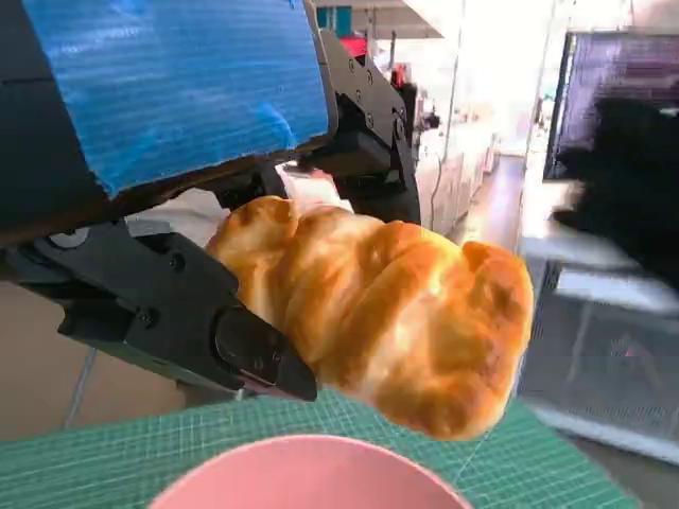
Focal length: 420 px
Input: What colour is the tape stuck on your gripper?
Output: The tape is blue.
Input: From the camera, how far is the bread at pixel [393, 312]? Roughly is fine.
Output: 11 cm
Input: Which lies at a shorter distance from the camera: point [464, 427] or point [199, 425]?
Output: point [464, 427]
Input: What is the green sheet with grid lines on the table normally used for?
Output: Protecting a surface while cutting
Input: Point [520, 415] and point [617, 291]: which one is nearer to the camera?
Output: point [520, 415]
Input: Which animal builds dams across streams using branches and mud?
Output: The beaver
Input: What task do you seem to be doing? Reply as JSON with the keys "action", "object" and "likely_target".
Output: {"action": "place", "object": "bread", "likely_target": "pink bowl"}
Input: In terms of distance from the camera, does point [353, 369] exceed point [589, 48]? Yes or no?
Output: no
